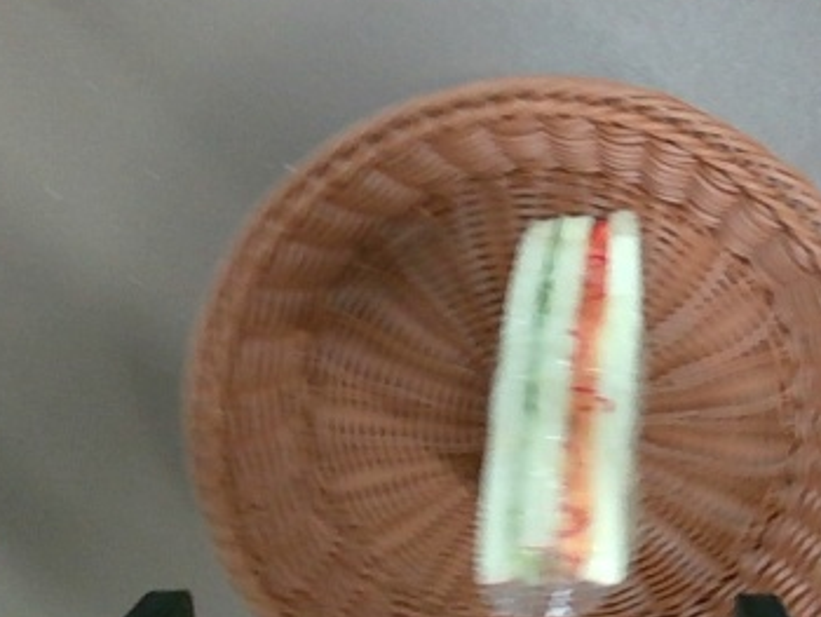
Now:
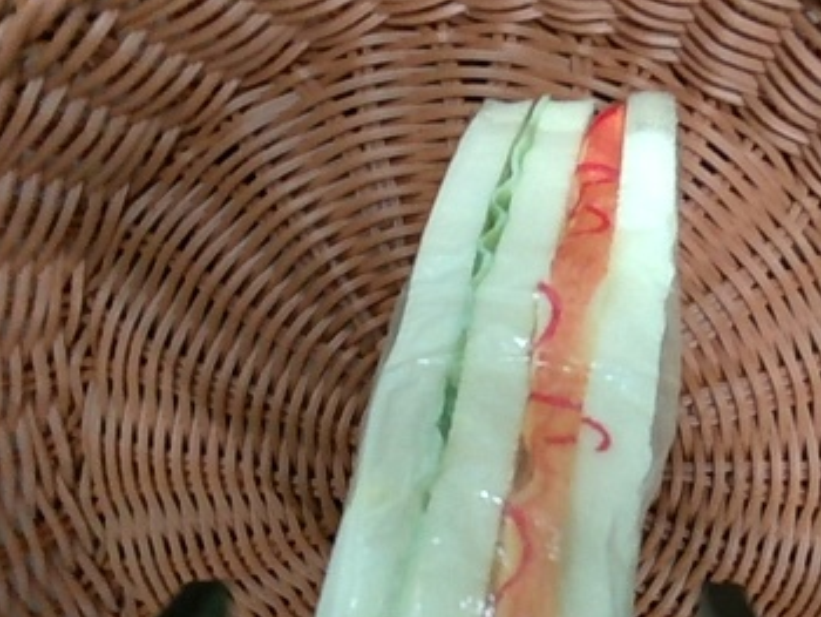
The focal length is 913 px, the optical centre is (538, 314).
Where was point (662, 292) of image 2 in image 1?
[634, 328]
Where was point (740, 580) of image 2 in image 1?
[709, 477]
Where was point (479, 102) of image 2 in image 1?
[527, 219]
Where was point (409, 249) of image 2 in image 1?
[495, 305]
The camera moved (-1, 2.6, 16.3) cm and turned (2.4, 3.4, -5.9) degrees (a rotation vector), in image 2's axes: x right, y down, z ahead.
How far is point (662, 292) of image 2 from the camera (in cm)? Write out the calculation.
Match in image 1: (634, 328)
Lens distortion: small
Without the rotation = (634, 328) rotated by (-2.4, -3.4, 5.9) degrees = (576, 373)
Disparity in x = 576 - 662 = -86 px
Pixels from centre = 576 - 538 = 38 px
Depth = (focal length * move right - pixels from centre * move ahead) / disparity = (913 * (-1) - 38 * 16.3) / (-86) = (-913 - 619.4) / (-86) = -1532.4 / (-86) = 17.8 cm
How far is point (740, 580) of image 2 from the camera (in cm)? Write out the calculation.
Match in image 1: (709, 477)
Lens distortion: small
Without the rotation = (709, 477) rotated by (-2.4, -3.4, 5.9) degrees = (635, 529)
Disparity in x = 635 - 740 = -105 px
Pixels from centre = 635 - 538 = 97 px
Depth = (focal length * move right - pixels from centre * move ahead) / disparity = (913 * (-1) - 97 * 16.3) / (-105) = (-913 - 1581.1) / (-105) = -2494.1 / (-105) = 23.8 cm
